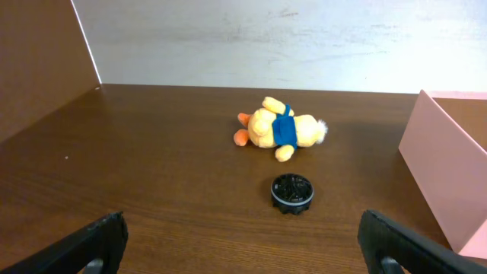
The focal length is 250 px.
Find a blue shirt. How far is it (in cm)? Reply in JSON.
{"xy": [283, 124], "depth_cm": 37.3}
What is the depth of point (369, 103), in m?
0.526
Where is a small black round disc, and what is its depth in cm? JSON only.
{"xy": [291, 189], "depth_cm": 30.5}
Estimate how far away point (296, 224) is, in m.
0.286
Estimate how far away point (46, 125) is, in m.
0.509
